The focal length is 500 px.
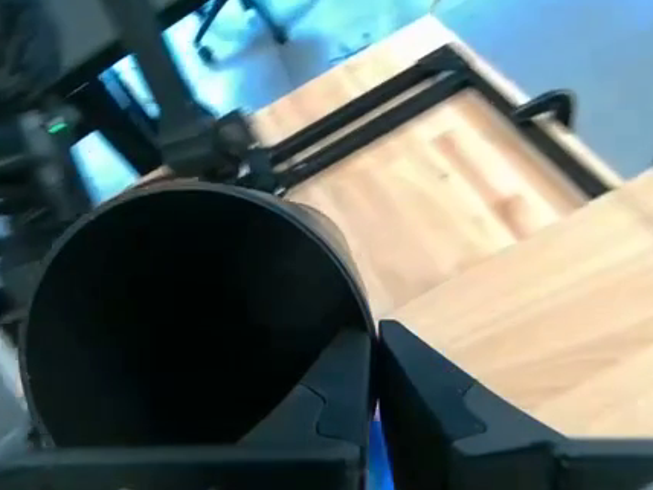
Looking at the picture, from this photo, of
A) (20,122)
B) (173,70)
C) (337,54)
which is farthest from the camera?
(337,54)

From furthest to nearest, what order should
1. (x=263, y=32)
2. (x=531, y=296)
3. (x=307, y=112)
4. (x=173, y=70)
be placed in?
(x=263, y=32) > (x=307, y=112) > (x=173, y=70) > (x=531, y=296)

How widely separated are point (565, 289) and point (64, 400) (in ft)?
1.203

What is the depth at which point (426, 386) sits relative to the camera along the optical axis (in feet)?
0.240

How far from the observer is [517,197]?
23.78 inches

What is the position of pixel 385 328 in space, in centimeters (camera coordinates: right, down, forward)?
(1.2, 1.7, 10.0)

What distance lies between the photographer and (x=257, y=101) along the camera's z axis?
219.3 cm

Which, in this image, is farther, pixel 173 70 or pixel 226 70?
pixel 226 70

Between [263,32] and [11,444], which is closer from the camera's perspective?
[11,444]

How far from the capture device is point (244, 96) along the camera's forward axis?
7.339 ft

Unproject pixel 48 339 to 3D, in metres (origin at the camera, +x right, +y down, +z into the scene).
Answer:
(-0.062, 0.021, 0.109)

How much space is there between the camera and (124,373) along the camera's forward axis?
0.436 feet

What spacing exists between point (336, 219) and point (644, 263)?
0.378 meters

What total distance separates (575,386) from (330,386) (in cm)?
33.4

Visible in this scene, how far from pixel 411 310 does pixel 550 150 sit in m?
0.334

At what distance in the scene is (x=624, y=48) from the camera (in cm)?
170.5

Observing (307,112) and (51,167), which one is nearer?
(51,167)

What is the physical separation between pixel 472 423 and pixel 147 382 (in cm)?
10.5

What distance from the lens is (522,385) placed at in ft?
1.171

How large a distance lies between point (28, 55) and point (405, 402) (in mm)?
341

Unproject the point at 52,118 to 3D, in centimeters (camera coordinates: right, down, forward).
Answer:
(-17.4, -8.1, 31.7)

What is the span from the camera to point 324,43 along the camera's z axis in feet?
7.391

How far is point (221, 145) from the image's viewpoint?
2.049 ft
